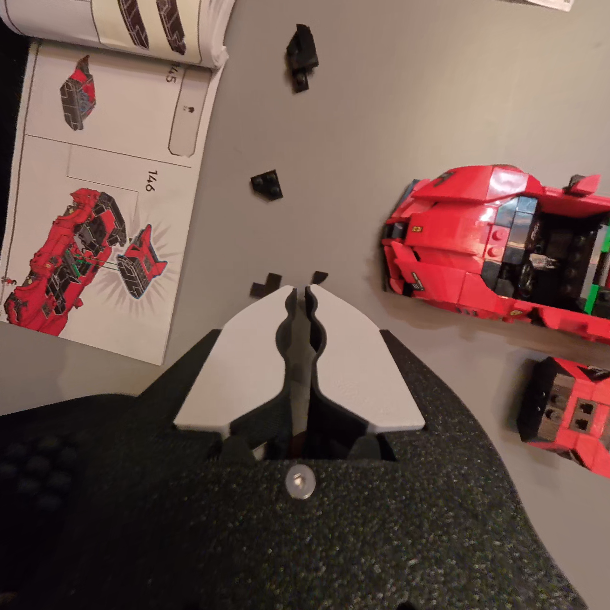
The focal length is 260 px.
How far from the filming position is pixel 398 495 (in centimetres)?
4.8

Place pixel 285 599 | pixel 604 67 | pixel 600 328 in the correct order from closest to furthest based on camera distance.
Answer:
1. pixel 285 599
2. pixel 600 328
3. pixel 604 67

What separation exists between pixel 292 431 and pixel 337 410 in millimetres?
102

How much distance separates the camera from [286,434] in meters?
0.154

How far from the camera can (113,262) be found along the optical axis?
164 millimetres

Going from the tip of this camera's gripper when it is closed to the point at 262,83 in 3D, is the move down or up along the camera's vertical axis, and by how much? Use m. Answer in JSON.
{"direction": "up", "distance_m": 0.123}

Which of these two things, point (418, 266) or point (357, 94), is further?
point (357, 94)

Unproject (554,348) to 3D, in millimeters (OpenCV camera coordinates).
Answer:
(137, 24, 140)

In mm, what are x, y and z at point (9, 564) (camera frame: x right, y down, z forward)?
(-174, 152, 150)

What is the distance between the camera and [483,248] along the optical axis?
0.121 meters

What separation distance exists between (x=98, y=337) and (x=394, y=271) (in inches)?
7.47

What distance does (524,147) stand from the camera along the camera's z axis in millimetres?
140

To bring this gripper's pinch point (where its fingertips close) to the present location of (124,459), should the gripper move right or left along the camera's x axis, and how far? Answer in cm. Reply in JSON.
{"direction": "left", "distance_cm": 3.8}

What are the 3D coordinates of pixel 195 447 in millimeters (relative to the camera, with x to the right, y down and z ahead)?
(-25, 33, 59)

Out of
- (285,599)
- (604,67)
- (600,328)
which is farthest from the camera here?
(604,67)

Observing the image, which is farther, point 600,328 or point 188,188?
point 188,188

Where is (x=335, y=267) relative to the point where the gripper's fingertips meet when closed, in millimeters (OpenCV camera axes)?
(20, -14, 7)

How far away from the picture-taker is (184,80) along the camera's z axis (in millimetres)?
154

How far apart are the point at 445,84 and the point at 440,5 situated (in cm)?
4.3

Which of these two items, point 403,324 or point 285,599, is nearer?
point 285,599

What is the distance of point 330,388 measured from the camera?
0.073 meters

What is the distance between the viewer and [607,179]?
13.6 centimetres

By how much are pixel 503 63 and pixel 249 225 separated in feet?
0.543

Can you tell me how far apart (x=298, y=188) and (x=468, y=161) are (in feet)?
0.314

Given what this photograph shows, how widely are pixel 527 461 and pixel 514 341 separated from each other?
67 mm

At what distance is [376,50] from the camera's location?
0.479ft

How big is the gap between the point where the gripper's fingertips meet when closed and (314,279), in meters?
0.012
